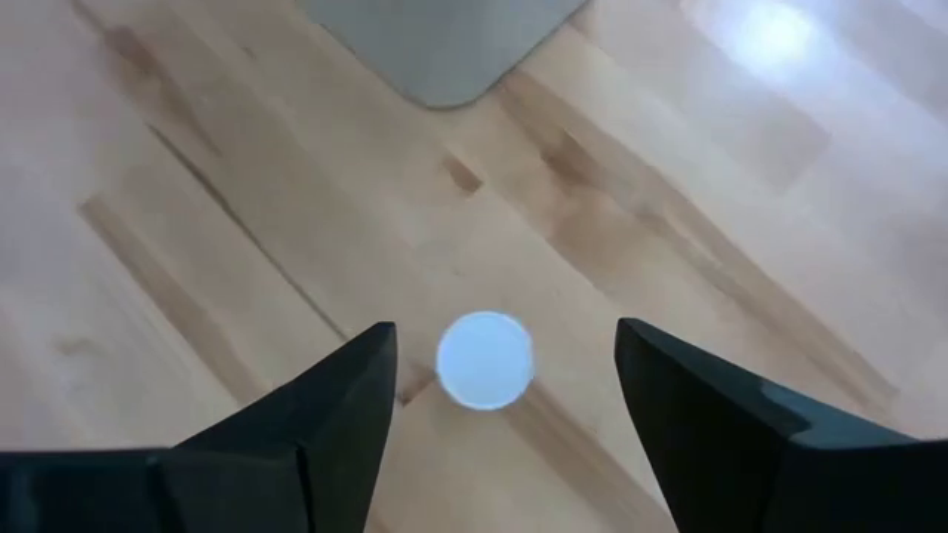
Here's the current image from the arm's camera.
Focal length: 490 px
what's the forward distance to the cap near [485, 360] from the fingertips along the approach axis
0.6 inches.
